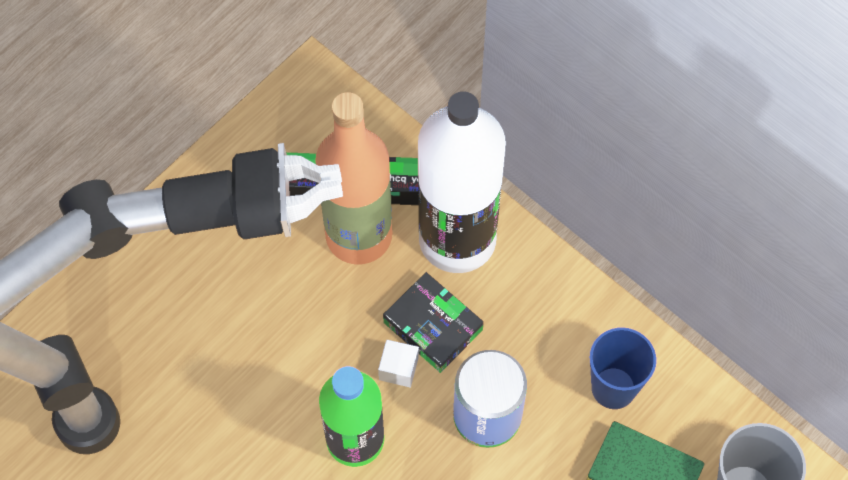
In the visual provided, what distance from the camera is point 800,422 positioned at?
8.733 feet

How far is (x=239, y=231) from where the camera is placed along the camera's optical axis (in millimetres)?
1548

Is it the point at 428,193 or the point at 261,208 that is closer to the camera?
the point at 261,208

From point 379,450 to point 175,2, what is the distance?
1.432m

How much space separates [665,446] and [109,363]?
1.997ft

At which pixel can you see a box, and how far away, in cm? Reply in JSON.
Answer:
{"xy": [433, 322], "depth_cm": 181.2}

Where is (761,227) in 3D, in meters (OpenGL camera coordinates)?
(0.467, 0.017, -2.303)

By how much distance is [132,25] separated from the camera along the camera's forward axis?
296.4cm

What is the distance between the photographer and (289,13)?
117.10 inches

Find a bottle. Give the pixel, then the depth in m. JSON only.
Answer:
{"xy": [459, 184], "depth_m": 1.661}

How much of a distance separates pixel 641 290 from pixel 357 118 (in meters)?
1.236

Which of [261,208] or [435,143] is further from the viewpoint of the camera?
[435,143]

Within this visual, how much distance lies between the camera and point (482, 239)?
1.803 meters

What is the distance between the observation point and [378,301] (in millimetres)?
1854

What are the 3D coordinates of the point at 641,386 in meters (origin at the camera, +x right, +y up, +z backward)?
(0.225, -0.151, -1.719)

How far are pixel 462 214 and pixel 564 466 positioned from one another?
294 millimetres

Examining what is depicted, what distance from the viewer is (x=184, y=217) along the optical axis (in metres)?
1.560

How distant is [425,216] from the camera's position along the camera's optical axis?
177.6cm

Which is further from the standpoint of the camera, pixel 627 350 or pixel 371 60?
pixel 371 60
